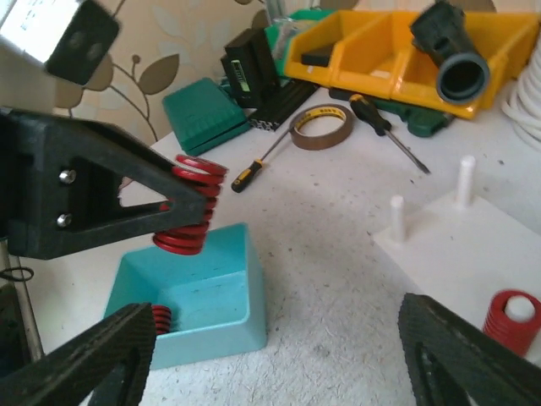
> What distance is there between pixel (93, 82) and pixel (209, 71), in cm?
24.6
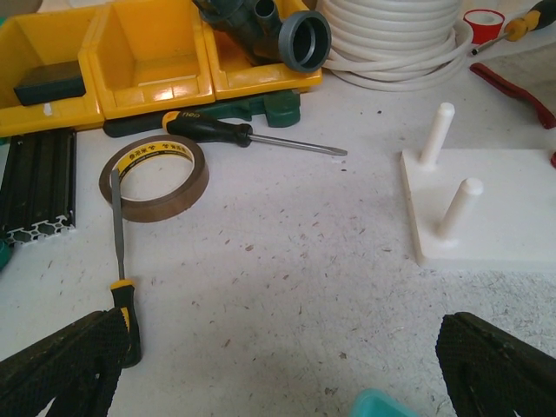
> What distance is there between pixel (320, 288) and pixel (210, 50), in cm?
26.9
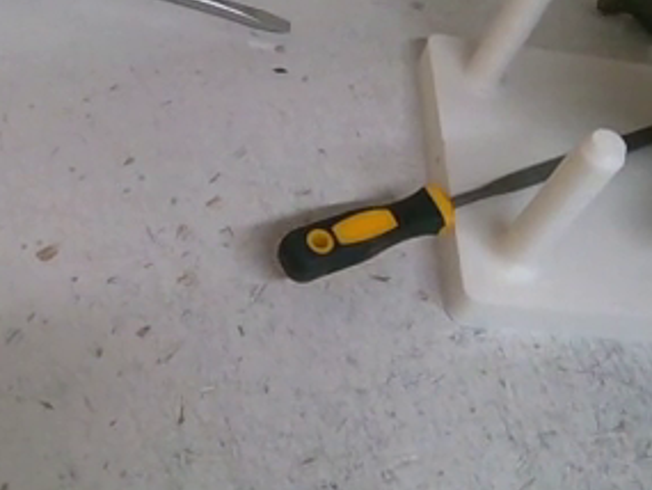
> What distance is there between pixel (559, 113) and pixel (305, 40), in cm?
10.2
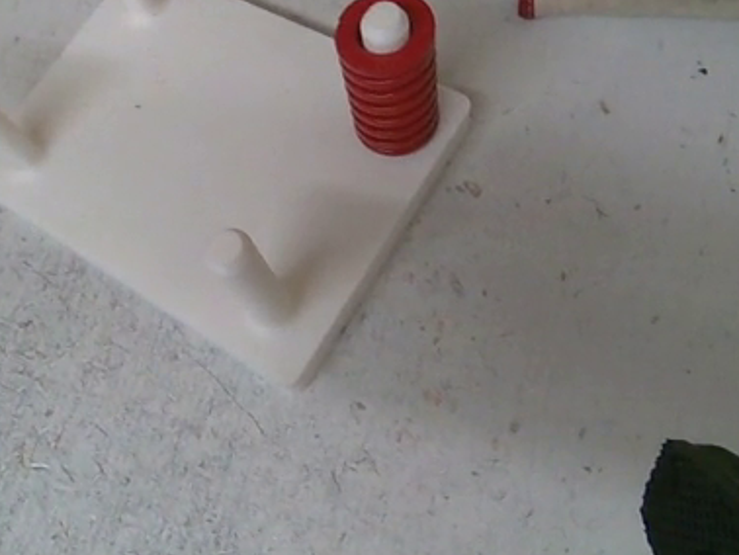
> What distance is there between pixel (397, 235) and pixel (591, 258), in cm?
6.4
